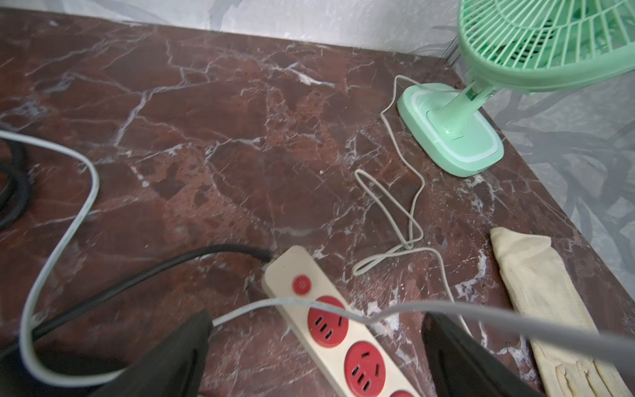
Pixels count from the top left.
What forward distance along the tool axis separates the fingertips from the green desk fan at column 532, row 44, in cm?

About 21.5 centimeters along the axis.

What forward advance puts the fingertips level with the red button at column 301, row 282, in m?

It's 0.081 meters.

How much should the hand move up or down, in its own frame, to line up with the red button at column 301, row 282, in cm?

It's 6.3 centimeters down in the gripper's frame.

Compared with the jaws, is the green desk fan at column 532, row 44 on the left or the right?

Going by the photo, right.

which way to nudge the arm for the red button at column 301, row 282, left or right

Easy: left.

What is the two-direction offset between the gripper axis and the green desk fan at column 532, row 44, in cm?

You'd move 22.9 centimeters right and 11.7 centimeters up.

